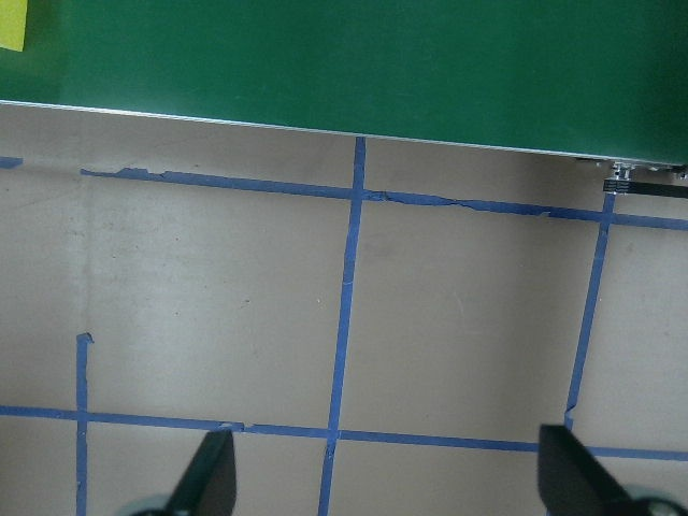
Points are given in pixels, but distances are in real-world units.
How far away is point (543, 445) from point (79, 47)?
0.402 metres

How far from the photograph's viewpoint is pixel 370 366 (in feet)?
1.609

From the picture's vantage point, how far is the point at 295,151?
454mm

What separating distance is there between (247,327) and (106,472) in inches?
8.26

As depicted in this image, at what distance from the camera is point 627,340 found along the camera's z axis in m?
0.496

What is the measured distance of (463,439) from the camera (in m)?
0.507

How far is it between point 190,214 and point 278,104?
14.5cm

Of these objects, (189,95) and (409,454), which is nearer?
(189,95)

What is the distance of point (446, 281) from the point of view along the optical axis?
18.87 inches

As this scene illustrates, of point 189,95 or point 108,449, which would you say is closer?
point 189,95

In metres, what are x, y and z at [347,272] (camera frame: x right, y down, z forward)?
(-0.001, 0.014, 0.474)

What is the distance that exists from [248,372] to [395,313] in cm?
15.4

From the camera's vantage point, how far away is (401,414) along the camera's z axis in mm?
500

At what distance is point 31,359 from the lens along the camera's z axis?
477mm

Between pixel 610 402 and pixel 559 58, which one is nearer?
pixel 559 58

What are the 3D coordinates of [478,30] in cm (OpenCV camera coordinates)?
(9.9, -17.2, 37.7)

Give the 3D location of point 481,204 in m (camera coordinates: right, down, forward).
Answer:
(0.125, -0.049, 0.468)

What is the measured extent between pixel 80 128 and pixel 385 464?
434 mm

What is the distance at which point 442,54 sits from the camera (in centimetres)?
37.8

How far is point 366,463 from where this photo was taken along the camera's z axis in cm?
50.7

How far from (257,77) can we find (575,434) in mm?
460
